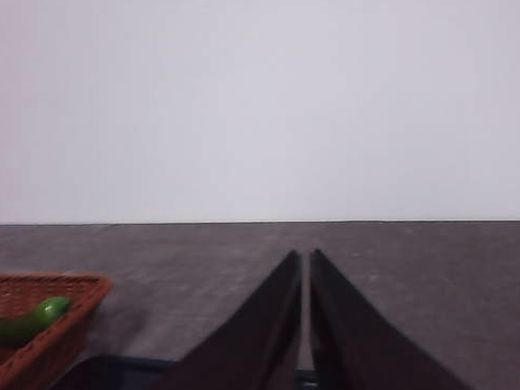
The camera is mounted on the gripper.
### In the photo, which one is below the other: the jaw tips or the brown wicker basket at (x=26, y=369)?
In the photo, the brown wicker basket at (x=26, y=369) is below the jaw tips.

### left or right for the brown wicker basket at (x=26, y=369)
To bring the tool in line with the brown wicker basket at (x=26, y=369), nudge it left.

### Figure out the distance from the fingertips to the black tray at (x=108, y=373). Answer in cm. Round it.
Right now, the black tray at (x=108, y=373) is 39 centimetres from the gripper tips.

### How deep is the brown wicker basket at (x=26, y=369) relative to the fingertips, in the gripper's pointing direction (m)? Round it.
To be level with the brown wicker basket at (x=26, y=369), the gripper must still advance 0.18 metres.

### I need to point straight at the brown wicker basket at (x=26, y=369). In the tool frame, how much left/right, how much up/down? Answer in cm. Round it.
The sideways and vertical offset from the gripper's axis to the brown wicker basket at (x=26, y=369) is 21 centimetres left and 22 centimetres down.

